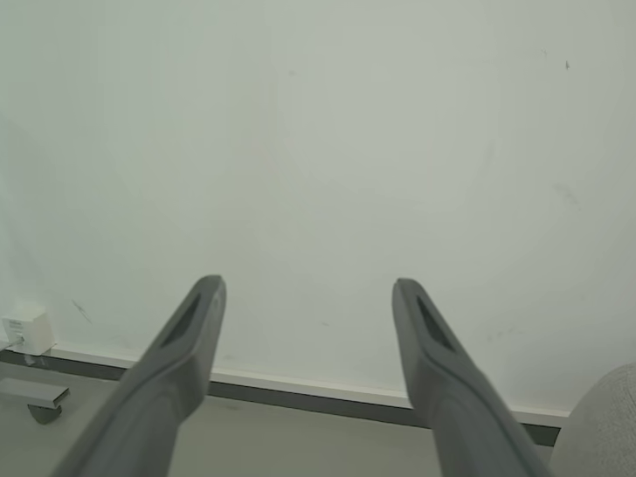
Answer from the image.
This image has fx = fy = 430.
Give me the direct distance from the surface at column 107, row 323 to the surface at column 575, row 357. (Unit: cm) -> 88.4
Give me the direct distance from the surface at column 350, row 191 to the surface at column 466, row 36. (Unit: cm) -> 25.4
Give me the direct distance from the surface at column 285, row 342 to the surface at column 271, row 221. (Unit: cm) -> 23.6
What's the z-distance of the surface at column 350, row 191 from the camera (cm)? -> 65.6
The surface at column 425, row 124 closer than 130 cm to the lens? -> yes
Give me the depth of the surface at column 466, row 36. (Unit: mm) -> 550
